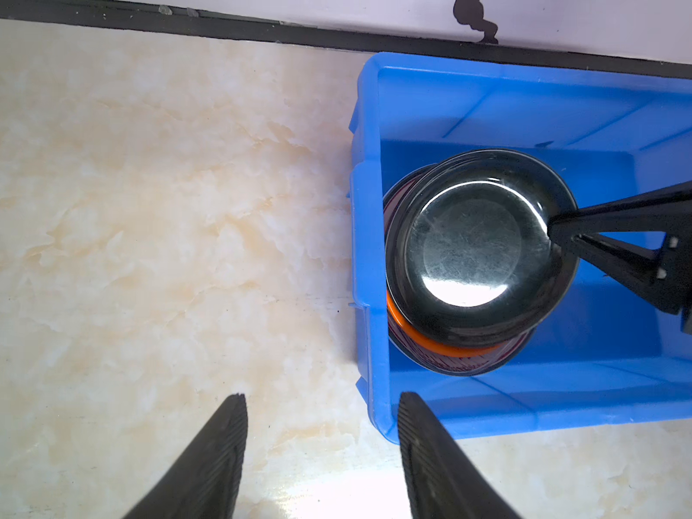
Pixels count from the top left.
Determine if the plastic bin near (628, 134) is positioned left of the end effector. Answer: no
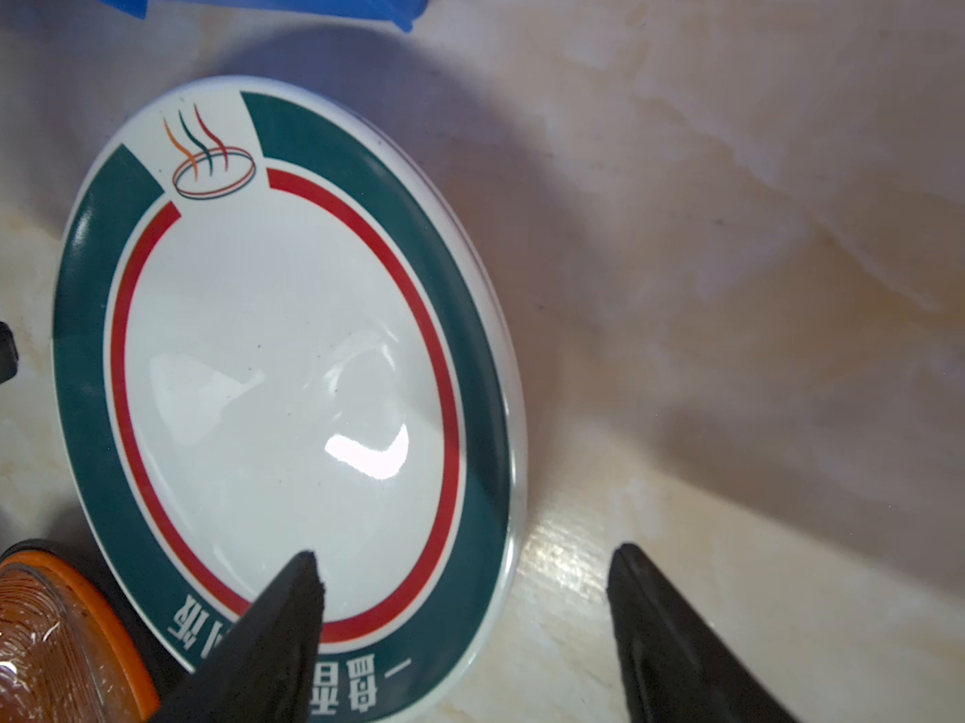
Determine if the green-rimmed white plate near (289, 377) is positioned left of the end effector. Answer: yes
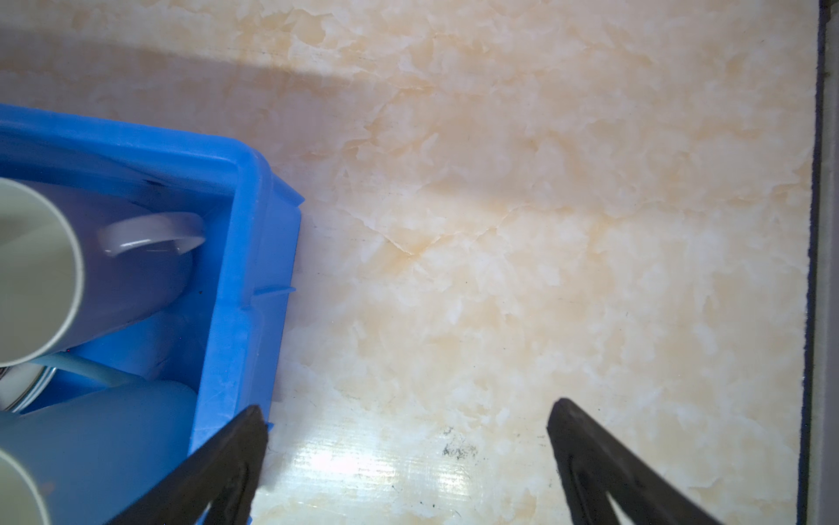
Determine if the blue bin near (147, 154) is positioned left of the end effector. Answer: yes
